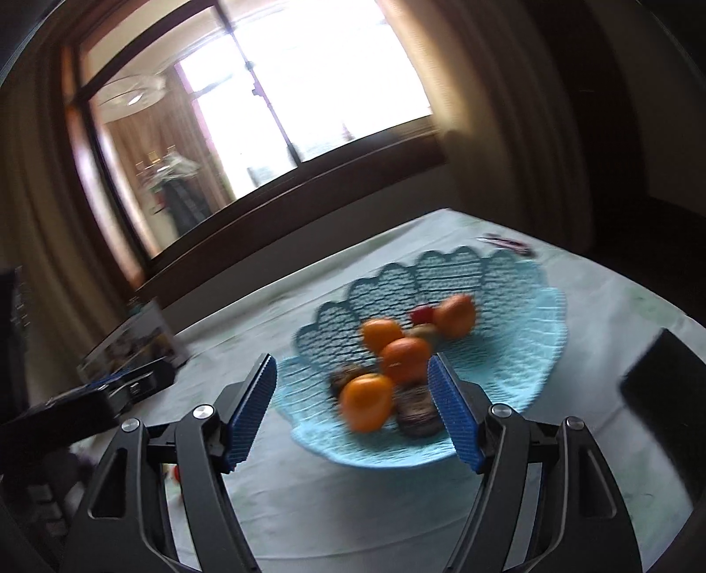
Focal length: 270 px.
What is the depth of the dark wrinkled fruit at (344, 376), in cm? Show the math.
True span ≈ 3.0 cm
Edges: (330, 388), (360, 365)
Span in pixels = √((360 − 330)² + (388 − 365)²) = 38 px
Depth = focal length × true span ÷ span in pixels = 270 × 3.0 ÷ 38 = 21.3 cm
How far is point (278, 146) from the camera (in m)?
0.802
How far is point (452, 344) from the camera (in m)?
0.219
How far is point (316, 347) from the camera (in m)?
0.245
